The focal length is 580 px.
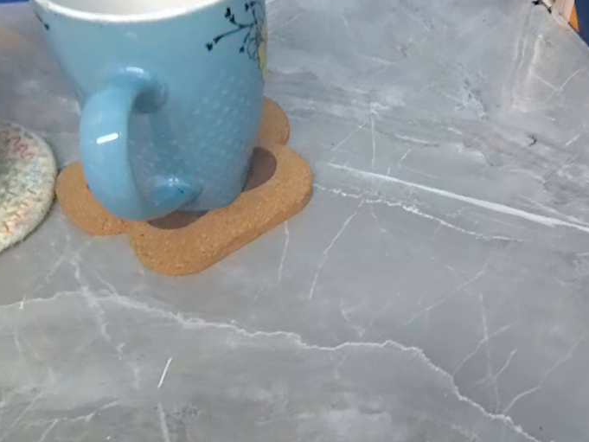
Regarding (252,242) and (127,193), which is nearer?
(127,193)

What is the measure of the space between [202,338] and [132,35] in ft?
0.38

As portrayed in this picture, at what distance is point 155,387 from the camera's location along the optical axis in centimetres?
24.2

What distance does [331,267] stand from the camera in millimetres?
271

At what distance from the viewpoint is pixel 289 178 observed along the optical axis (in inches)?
11.90

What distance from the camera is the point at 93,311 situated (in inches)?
10.51

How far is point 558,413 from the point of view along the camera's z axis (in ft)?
0.71

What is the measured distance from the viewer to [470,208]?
28.8 cm

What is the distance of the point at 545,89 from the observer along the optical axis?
13.73 inches

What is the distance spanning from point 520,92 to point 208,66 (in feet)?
0.71

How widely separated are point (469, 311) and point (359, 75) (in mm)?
175

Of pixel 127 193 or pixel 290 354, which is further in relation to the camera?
pixel 290 354

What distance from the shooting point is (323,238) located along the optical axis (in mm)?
283

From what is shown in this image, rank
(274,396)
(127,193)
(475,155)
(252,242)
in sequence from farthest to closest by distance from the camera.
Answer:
(475,155)
(252,242)
(274,396)
(127,193)

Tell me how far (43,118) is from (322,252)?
0.18 metres

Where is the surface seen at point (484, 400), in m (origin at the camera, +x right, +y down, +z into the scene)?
(0.076, 0.066, 0.224)

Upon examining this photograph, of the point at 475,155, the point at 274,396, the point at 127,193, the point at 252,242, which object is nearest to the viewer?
the point at 127,193

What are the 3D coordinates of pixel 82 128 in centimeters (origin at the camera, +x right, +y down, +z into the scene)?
(-6.2, -2.7, 19.6)

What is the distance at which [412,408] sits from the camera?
0.23 metres

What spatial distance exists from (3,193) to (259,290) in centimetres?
13.1

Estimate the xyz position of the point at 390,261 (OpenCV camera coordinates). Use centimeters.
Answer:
(4.6, 1.7, 27.0)

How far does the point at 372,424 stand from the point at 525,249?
0.362ft
